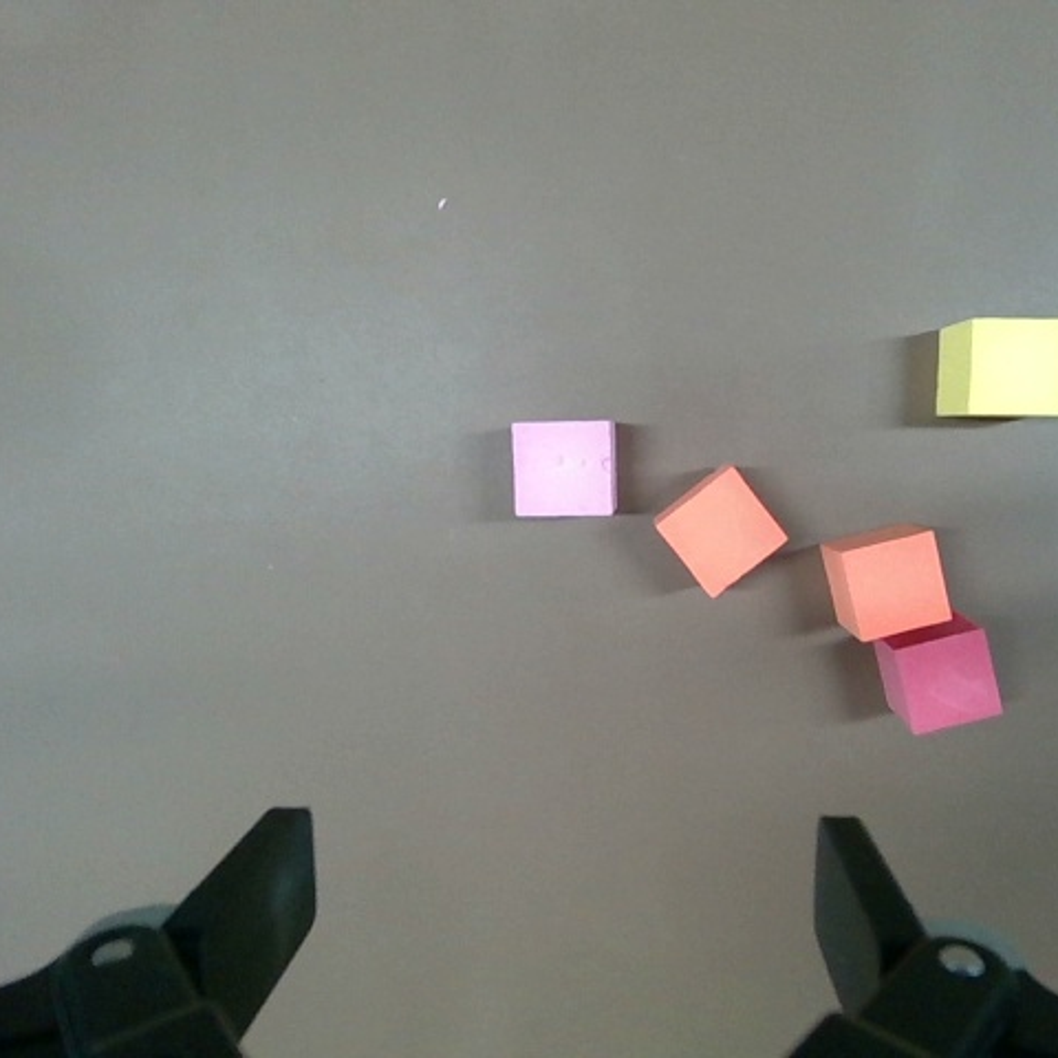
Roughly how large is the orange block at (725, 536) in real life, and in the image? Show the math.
True size ≈ 6.5 cm
Edges: (690, 490), (751, 570)
Size in pixels = √((751 - 690)² + (570 - 490)²) = 101 px
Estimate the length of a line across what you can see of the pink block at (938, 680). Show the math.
True size ≈ 6.5 cm
Edges: (926, 629), (950, 725)
Size in pixels = √((950 - 926)² + (725 - 629)²) = 99 px
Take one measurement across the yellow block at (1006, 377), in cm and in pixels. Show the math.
True size ≈ 5.9 cm
Edges: (1006, 318), (1006, 415)
Size in pixels = 415 - 318 = 97 px
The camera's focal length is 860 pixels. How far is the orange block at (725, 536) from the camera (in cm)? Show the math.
Depth = focal length · true size / size in pixels = 860 · 6.5 / 101 = 55.3 cm
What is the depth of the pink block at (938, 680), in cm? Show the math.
Depth = focal length · true size / size in pixels = 860 · 6.5 / 99 = 56.5 cm
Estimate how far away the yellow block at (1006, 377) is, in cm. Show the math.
Depth = focal length · true size / size in pixels = 860 · 5.9 / 97 = 52.3 cm
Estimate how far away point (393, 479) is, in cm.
60.4
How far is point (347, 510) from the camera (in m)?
0.607
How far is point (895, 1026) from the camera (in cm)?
8.9
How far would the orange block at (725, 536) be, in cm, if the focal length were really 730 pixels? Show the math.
Depth = focal length · true size / size in pixels = 730 · 6.5 / 101 = 47.0 cm
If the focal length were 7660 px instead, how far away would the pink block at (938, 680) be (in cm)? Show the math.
Depth = focal length · true size / size in pixels = 7660 · 6.5 / 99 = 502.9 cm
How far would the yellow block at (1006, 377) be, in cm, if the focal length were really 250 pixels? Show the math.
Depth = focal length · true size / size in pixels = 250 · 5.9 / 97 = 15.2 cm
